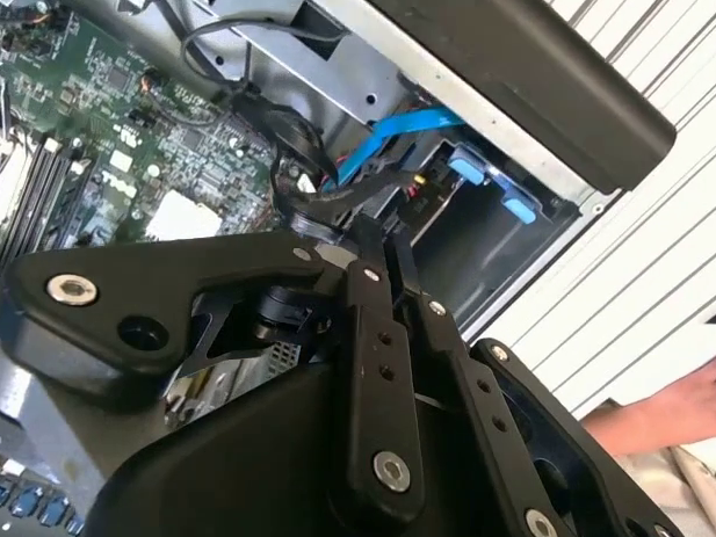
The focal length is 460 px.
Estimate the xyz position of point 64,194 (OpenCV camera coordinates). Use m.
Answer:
(-0.210, -0.053, 0.327)

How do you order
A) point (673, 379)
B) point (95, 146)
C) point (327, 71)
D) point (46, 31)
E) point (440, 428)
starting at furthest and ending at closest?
point (673, 379), point (95, 146), point (46, 31), point (327, 71), point (440, 428)

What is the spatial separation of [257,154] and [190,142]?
1.87 inches

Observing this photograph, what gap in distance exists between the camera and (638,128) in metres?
0.179

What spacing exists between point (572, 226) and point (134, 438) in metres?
0.191

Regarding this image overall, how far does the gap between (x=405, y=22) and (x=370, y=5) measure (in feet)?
0.044

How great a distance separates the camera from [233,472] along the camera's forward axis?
0.063 meters

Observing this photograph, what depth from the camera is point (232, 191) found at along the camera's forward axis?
34.6cm

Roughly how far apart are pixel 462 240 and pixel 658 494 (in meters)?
0.625

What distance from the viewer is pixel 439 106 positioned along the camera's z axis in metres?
0.185

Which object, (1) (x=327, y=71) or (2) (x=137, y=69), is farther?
(2) (x=137, y=69)

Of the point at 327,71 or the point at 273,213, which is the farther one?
the point at 273,213

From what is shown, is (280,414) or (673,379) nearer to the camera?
(280,414)

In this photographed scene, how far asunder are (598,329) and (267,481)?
438 mm

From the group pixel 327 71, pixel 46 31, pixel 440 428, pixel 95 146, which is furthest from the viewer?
pixel 95 146

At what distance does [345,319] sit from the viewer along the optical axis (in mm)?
101

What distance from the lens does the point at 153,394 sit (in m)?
0.070

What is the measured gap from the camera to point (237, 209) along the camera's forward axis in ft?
1.164

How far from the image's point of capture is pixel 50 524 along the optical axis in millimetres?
347

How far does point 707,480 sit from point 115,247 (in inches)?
35.45

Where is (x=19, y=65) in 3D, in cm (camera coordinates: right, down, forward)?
(-22.8, -13.6, 30.6)

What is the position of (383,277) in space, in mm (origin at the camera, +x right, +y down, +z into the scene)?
(7, 3, 126)

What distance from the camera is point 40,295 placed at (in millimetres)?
66
